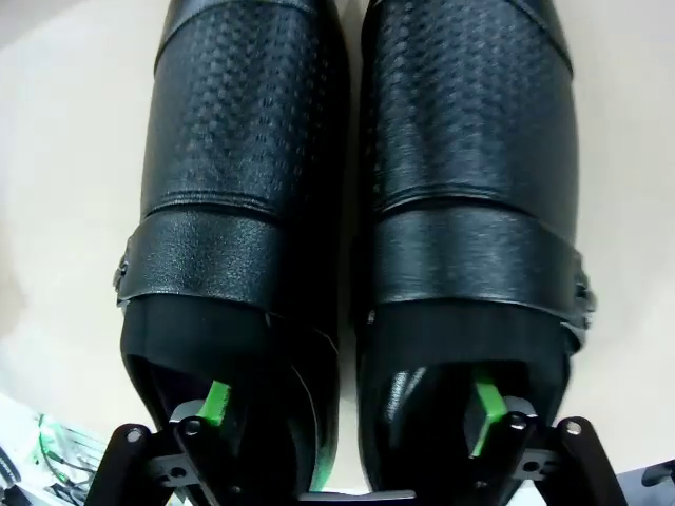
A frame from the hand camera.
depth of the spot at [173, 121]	11 cm
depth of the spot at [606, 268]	16 cm
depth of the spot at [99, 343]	22 cm
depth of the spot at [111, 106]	17 cm
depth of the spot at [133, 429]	9 cm
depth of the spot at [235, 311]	9 cm
